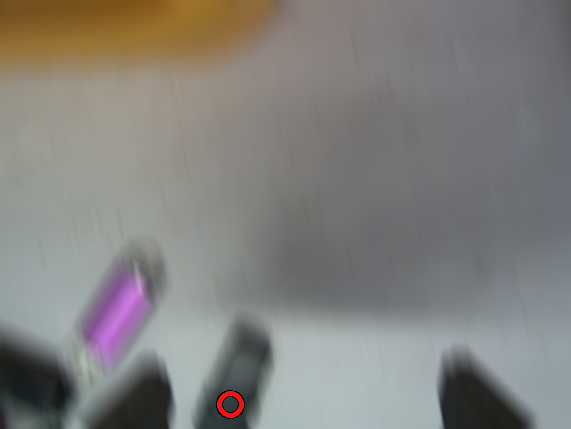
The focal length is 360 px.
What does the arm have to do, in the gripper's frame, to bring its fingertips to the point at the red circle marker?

You'd move 29 mm left, 52 mm down and 28 mm forward.

